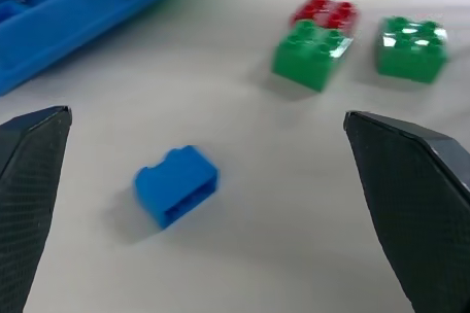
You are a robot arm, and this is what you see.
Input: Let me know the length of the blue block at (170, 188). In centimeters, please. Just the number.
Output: 3.4
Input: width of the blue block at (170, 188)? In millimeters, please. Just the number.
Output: 23
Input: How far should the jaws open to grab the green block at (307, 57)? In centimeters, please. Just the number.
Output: 3.2
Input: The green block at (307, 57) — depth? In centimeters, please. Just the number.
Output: 22.5
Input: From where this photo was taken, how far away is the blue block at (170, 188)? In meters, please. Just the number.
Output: 0.170
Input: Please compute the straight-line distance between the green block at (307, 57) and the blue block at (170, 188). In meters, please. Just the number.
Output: 0.111
